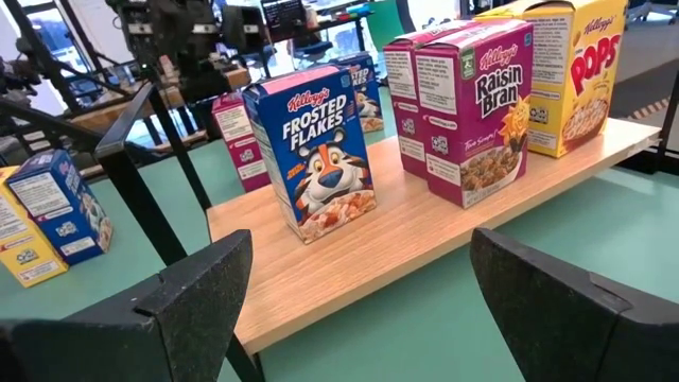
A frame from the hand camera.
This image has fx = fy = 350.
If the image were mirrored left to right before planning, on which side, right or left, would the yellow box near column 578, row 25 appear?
left
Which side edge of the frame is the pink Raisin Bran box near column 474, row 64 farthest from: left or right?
left
